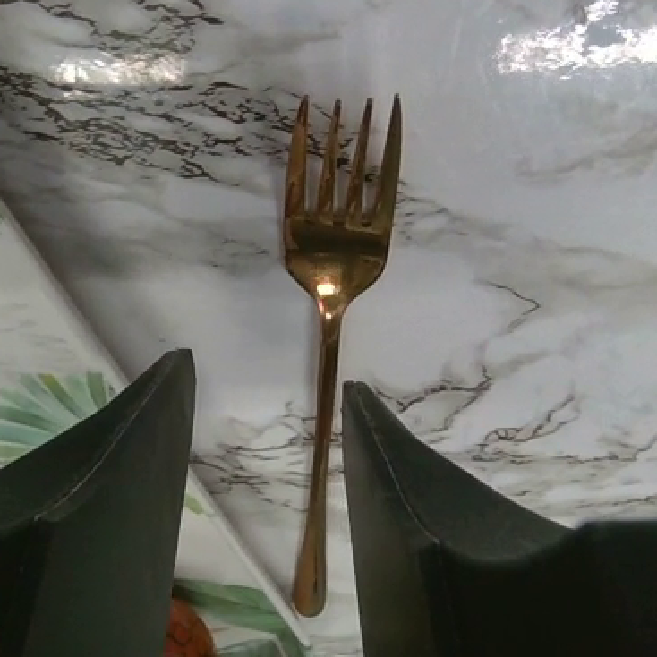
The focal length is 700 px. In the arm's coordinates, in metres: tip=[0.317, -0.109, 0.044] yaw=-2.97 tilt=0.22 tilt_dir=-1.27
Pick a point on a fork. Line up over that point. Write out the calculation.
Fork: pixel (333, 244)
Spot straight below the gripper: (270, 310)
Offset right in the picture ≈ 0.015 m
Offset up in the picture ≈ 0.022 m
Picture right, in the arm's axes = (cos(yaw), sin(yaw)) = (cos(-2.97), sin(-2.97)) = (-0.985, -0.171)
Picture up, in the arm's axes = (-sin(yaw), cos(yaw)) = (0.171, -0.985)
Move = offset right × picture right + offset up × picture up = 0.015 × (-0.985, -0.171) + 0.022 × (0.171, -0.985) = (-0.011, -0.024) m
Goal = tip + move = (0.317, -0.109) + (-0.011, -0.024) = (0.306, -0.133) m
Distance to move = √((-0.011)² + (-0.024)²) = 0.026 m
Lined up before the move (within 0.02 m)? 0.026 ≥ 0.02, so no
